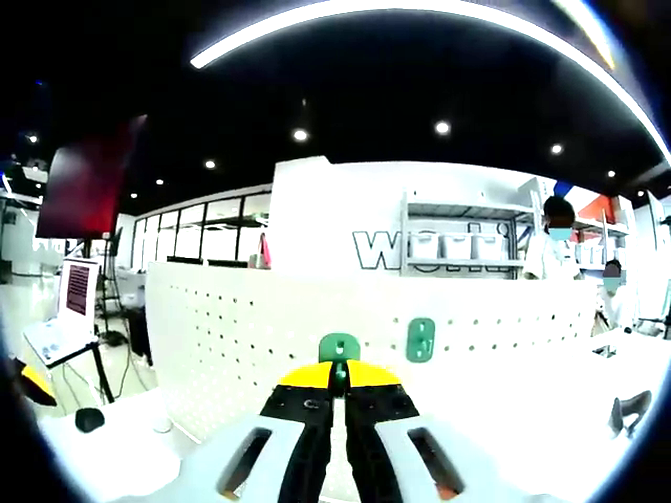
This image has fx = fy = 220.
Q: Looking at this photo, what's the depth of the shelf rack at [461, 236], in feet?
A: 6 feet.
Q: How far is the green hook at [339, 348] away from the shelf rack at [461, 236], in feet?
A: 7 feet.
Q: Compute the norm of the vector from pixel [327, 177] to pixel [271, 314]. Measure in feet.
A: 9 feet.
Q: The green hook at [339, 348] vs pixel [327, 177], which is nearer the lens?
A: The green hook at [339, 348].
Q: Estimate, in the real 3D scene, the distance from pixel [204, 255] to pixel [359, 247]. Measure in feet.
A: 10 feet.
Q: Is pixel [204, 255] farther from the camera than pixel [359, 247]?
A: Yes.
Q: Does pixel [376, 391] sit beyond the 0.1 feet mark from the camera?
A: Yes.
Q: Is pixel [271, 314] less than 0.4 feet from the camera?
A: No.
